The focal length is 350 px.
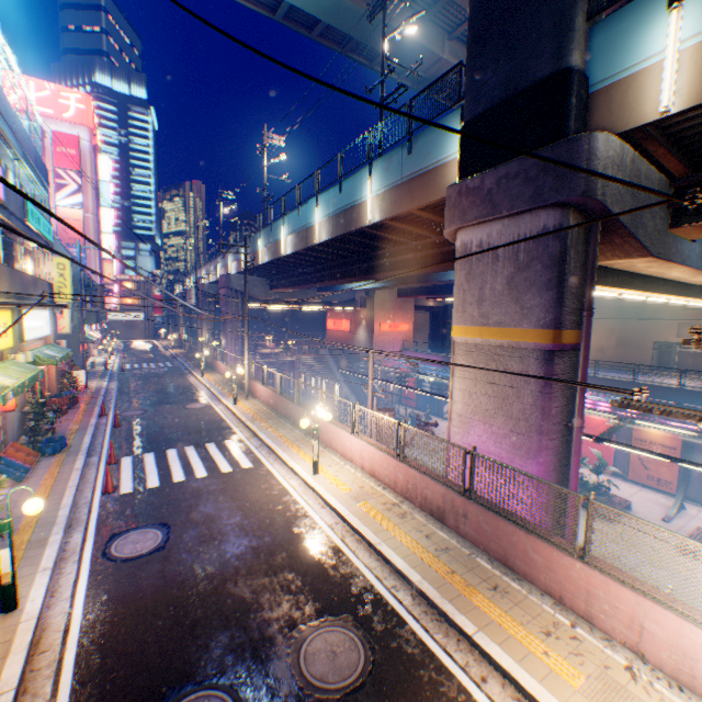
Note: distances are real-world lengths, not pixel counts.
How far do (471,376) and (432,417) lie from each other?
3159cm

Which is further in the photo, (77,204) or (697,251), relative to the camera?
(77,204)

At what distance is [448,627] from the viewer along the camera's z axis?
20.6 feet

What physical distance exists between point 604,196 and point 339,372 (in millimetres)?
36228

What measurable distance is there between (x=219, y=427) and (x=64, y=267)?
1279 centimetres

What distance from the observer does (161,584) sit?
7.17 meters

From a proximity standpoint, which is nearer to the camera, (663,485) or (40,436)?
(40,436)

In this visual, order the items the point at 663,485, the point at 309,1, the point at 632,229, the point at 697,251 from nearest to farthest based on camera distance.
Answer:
the point at 632,229
the point at 697,251
the point at 309,1
the point at 663,485

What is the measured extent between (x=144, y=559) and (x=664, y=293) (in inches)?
744

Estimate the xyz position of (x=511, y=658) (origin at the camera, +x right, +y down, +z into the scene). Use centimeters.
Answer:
(253, 484, 552)

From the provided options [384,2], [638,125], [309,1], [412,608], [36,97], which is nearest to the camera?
[412,608]

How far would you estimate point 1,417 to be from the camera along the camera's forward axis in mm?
11859

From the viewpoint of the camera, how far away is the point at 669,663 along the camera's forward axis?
17.2 feet

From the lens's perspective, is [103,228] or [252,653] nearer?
[252,653]

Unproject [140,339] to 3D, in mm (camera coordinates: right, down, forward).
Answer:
(-42302, -2319, 70688)

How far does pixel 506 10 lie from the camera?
29.0 ft

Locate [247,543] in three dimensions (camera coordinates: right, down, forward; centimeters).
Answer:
(-251, 466, 850)

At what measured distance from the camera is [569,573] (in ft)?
21.0

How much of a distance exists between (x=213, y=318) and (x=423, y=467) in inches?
1713

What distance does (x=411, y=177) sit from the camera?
42.5 feet

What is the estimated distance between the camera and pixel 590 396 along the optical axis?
20.7 meters

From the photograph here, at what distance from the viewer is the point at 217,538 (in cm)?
868

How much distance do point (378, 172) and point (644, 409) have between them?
1310 centimetres
